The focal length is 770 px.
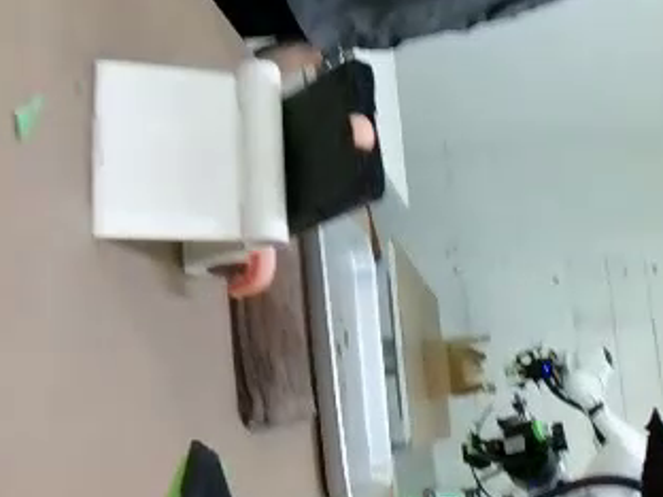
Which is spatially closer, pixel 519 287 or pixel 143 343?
pixel 143 343

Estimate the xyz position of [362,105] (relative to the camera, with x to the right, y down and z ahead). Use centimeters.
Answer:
(1.6, -8.0, 42.3)

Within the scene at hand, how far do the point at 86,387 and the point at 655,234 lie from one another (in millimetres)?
3873

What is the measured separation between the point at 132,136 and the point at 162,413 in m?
0.169

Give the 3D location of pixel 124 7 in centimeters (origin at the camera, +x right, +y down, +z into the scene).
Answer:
(-13.7, -15.5, 47.1)

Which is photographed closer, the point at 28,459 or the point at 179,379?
the point at 28,459

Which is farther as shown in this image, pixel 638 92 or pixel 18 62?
pixel 638 92

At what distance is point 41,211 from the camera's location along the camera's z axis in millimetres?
363

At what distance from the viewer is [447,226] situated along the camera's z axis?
409.1 cm

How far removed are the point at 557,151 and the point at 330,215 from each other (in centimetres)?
382.0

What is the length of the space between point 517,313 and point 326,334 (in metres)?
3.234

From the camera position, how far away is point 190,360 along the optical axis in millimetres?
515

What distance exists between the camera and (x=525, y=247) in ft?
12.972

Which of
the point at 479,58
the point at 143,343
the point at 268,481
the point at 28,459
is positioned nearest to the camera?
the point at 28,459

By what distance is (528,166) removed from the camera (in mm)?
4045

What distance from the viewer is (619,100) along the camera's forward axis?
3725 mm

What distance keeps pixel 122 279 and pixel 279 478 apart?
301 mm

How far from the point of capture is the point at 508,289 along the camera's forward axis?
3930 millimetres

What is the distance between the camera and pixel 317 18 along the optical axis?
2.598 feet

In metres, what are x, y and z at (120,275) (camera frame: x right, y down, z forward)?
(-0.123, 0.015, 0.435)

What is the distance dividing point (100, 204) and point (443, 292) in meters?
3.680

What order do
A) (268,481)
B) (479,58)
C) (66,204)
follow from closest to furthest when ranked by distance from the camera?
1. (66,204)
2. (268,481)
3. (479,58)

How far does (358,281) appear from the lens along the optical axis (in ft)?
3.680
